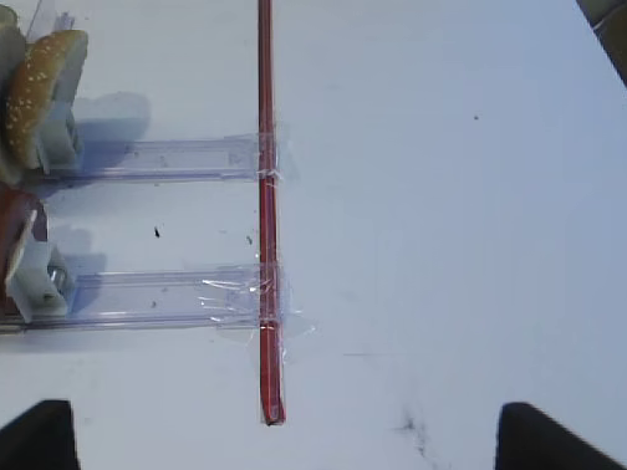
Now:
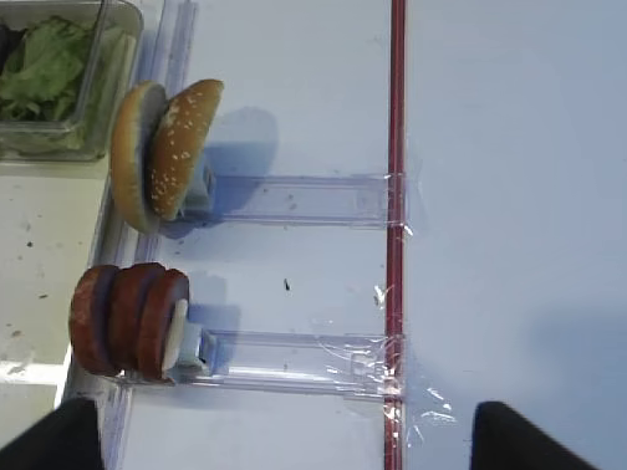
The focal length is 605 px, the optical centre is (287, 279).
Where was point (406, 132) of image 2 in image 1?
[274, 105]
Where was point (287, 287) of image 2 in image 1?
[158, 234]
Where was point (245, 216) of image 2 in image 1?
[115, 175]
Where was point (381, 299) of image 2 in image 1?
[254, 239]
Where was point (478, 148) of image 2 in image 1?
[341, 115]
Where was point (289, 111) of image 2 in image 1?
[161, 92]
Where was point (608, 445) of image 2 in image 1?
[485, 345]
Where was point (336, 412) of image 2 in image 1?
[208, 340]
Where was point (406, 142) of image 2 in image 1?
[274, 113]
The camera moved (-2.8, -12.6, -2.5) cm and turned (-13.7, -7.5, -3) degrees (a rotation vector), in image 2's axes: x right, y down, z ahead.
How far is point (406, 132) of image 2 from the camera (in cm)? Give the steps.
In image 1: (274, 105)
Lens distortion: small
With the camera's turn undone = (274, 105) rotated by (13.7, 7.5, 3) degrees = (371, -67)
Shift in y = -67 − 132 = -199 px
Pixels from centre = -67 − 279 = -346 px
Depth = (focal length × move down − pixels from centre × move ahead) ÷ shift = (605 × (-12.6) − (-346) × (-2.5)) ÷ (-199) = (-7623 − 865) ÷ (-199) = -8488 ÷ (-199) = 42.7 cm
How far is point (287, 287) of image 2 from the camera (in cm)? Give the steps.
In image 1: (158, 234)
Lens distortion: small
With the camera's turn undone = (158, 234) rotated by (13.7, 7.5, 3) degrees = (242, 80)
Shift in y = 80 − 287 = -207 px
Pixels from centre = 80 − 279 = -199 px
Depth = (focal length × move down − pixels from centre × move ahead) ÷ shift = (605 × (-12.6) − (-199) × (-2.5)) ÷ (-207) = (-7623 − 497.5) ÷ (-207) = -8120.5 ÷ (-207) = 39.2 cm
